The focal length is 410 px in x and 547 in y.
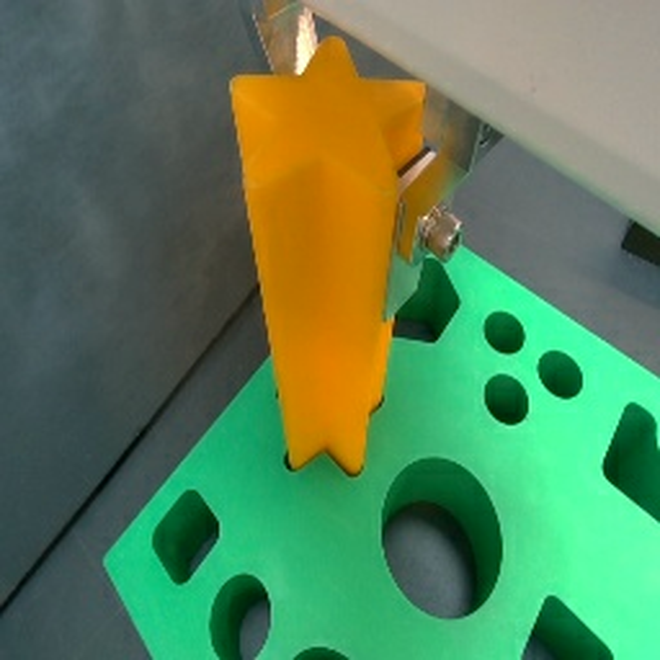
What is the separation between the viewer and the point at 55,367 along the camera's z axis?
232mm

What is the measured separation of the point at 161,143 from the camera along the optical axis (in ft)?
0.874

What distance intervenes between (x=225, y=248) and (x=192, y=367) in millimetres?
67

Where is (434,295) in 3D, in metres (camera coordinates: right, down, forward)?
(0.073, -0.018, 0.263)

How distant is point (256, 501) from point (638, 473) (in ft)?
0.627

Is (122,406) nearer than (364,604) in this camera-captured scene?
No

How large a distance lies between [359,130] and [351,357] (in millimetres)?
59

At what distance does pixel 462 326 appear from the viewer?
0.223 m

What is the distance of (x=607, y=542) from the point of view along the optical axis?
6.71 inches

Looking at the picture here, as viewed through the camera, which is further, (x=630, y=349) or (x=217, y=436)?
(x=630, y=349)

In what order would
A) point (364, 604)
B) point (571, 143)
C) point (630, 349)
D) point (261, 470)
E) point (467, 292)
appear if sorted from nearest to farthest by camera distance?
point (571, 143) → point (364, 604) → point (261, 470) → point (467, 292) → point (630, 349)

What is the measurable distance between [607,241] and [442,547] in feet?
0.743

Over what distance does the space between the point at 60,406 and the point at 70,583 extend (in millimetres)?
76

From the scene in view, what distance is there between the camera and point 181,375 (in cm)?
27.1

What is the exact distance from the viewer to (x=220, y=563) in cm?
17.9

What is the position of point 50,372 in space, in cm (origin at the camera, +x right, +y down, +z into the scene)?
(-15.7, 1.7, 23.0)

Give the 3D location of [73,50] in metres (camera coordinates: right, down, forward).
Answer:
(-0.150, -0.128, 0.240)

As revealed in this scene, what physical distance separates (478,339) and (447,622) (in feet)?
0.355

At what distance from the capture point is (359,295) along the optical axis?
0.395 ft

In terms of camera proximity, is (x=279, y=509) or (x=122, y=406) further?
(x=122, y=406)

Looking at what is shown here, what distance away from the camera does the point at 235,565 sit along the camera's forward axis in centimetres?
17.9

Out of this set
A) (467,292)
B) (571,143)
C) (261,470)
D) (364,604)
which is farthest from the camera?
(467,292)

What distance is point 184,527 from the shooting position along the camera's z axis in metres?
0.208
